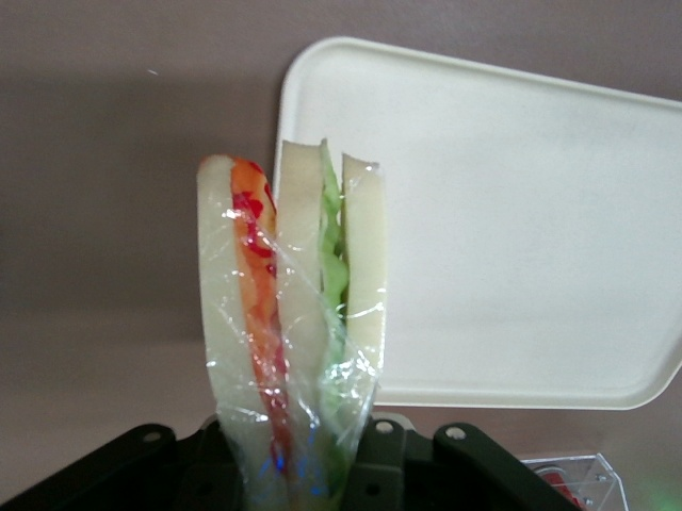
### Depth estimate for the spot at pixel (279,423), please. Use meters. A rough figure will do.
0.10m.

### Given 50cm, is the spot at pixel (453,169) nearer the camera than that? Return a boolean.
True

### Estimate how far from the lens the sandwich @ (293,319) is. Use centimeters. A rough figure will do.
10cm.

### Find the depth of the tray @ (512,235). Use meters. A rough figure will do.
0.30m.

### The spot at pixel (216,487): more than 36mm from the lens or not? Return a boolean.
True

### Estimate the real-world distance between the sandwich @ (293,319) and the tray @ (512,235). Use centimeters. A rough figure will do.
24cm.

